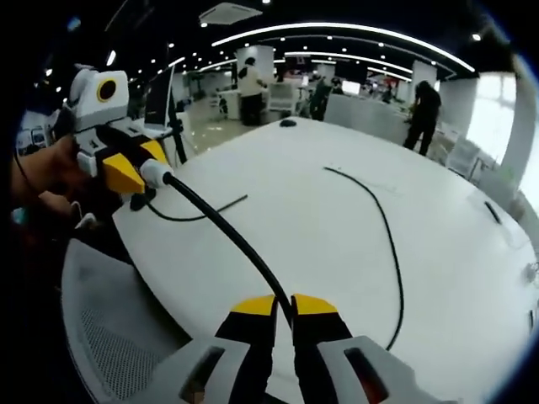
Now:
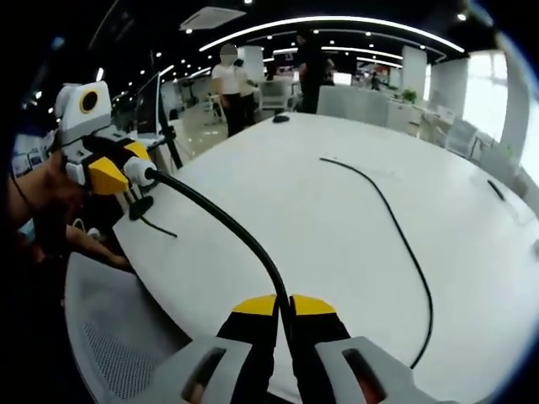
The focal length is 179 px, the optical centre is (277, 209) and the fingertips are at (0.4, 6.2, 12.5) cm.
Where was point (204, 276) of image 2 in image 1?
[205, 275]
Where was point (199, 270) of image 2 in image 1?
[200, 269]
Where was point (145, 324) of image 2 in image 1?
[143, 319]
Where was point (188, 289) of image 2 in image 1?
[188, 287]
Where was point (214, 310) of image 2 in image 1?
[214, 309]
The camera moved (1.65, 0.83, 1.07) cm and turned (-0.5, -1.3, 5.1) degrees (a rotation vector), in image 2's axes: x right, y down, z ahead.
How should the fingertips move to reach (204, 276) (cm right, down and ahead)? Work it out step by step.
Same point in image 1: (205, 275)
Lens distortion: too large to triangulate
Depth by eye: about 27.6 cm
Right of the camera: about -12.8 cm
Down from the camera: about 11.7 cm
From the fingertips = (right, down, depth) - fingertips = (-12.8, 11.7, 27.6) - (0.4, 6.2, 12.5) = (-13.2, 5.5, 15.1) cm
Between the fingers? no
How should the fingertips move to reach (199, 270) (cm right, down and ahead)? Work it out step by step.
Same point in image 1: (200, 269)
Lens distortion: too large to triangulate
Depth by eye: about 28.6 cm
Right of the camera: about -14.2 cm
Down from the camera: about 11.0 cm
From the fingertips = (right, down, depth) - fingertips = (-14.2, 11.0, 28.6) - (0.4, 6.2, 12.5) = (-14.6, 4.8, 16.1) cm
Between the fingers? no
